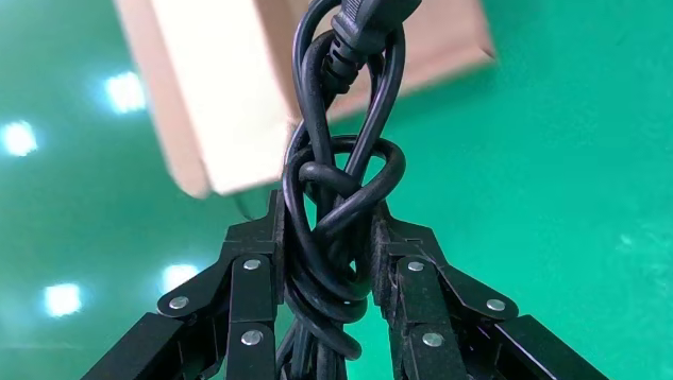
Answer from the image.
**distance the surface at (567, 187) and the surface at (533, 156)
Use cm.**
3.8 centimetres

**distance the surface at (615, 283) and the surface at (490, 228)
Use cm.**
11.0 centimetres

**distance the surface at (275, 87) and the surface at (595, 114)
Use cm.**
28.4 centimetres

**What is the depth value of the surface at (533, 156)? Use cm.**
41.6 centimetres

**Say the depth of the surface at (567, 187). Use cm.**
41.1 centimetres

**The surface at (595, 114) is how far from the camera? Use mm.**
393 millimetres

